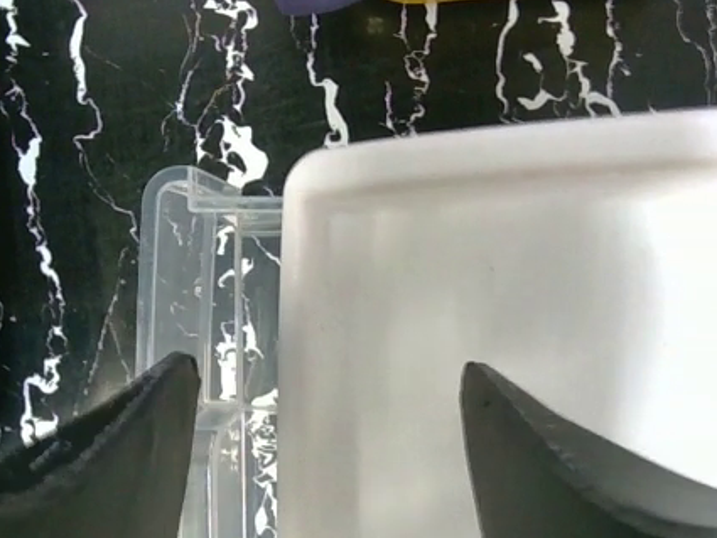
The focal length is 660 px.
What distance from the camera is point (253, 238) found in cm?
36.9

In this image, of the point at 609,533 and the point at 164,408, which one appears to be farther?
the point at 164,408

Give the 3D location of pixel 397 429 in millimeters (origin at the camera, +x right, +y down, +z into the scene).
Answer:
(9, 38, 154)

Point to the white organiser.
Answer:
(552, 304)

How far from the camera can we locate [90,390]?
377mm

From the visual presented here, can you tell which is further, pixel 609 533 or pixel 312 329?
pixel 312 329

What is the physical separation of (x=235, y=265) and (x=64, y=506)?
29.7 centimetres

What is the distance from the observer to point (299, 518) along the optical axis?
0.143 metres

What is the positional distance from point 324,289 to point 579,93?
10.43 inches

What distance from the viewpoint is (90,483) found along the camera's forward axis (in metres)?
0.084

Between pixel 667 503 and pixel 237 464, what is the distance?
33.1 centimetres

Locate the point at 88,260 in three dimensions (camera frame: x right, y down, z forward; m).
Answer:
(-0.155, -0.005, 0.376)

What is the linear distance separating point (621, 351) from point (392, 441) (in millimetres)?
56

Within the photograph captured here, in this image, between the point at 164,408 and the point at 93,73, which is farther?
the point at 93,73

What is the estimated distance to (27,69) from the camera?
376 mm

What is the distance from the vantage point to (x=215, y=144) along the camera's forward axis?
14.56 inches

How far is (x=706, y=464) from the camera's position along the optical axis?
5.99 inches

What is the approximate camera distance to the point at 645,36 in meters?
0.354
